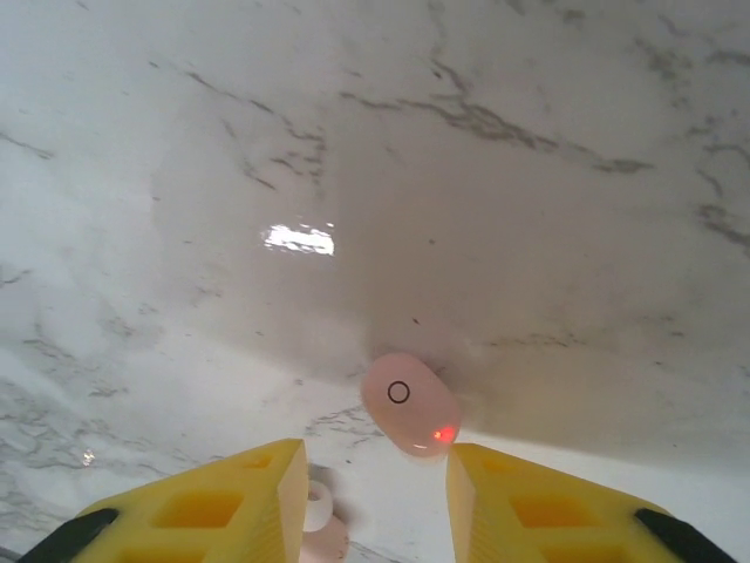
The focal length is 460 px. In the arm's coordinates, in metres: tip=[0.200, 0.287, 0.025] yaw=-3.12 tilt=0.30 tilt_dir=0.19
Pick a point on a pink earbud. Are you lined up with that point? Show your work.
Pink earbud: pixel (410, 402)
Where the gripper would land: (386, 442)
Offset right in the picture: about 0.004 m
Offset up in the picture: about 0.011 m
Picture right, in the arm's axes = (cos(yaw), sin(yaw)) = (cos(-3.12), sin(-3.12)) = (-1.000, -0.022)
Picture up, in the arm's axes = (-sin(yaw), cos(yaw)) = (0.022, -1.000)
Move = offset right * picture right + offset up * picture up = 0.004 * (-1.000, -0.022) + 0.011 * (0.022, -1.000) = (-0.004, -0.011) m
Goal = tip + move = (0.200, 0.287) + (-0.004, -0.011) = (0.196, 0.276) m
Length of the move = sqrt((-0.004)^2 + (-0.011)^2) = 0.012 m
Lined up (within 0.02 m)? 0.012 < 0.02, so yes
